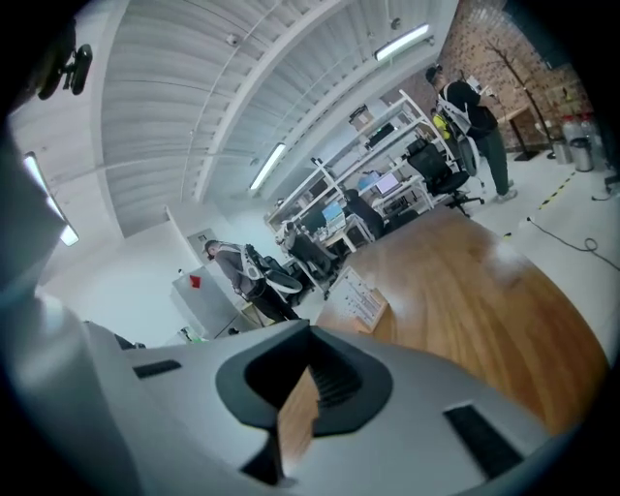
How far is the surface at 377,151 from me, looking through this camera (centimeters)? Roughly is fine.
209 centimeters
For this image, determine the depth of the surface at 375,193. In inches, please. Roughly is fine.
99 inches
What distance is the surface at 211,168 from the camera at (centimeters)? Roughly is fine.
189 centimeters
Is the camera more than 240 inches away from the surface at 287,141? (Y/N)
N
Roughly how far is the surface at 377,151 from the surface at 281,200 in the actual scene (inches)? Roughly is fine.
89 inches
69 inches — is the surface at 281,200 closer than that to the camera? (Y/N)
N
